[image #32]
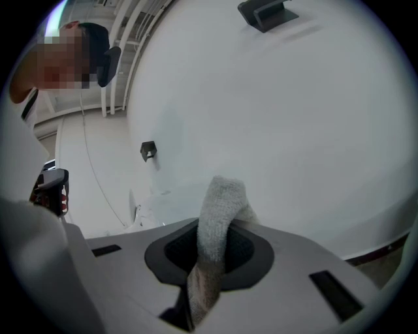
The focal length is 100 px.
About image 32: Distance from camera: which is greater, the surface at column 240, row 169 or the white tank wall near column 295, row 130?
surface at column 240, row 169
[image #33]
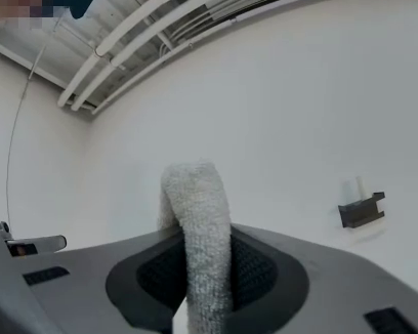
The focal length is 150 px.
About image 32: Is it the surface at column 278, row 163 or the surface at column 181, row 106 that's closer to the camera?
surface at column 278, row 163
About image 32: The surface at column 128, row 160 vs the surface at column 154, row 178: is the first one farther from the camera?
yes
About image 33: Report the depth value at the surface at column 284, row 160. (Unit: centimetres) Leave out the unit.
72.8
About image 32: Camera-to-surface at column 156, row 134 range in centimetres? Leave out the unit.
77.9
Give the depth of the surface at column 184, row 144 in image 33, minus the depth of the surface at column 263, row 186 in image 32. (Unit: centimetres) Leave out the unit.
70.2
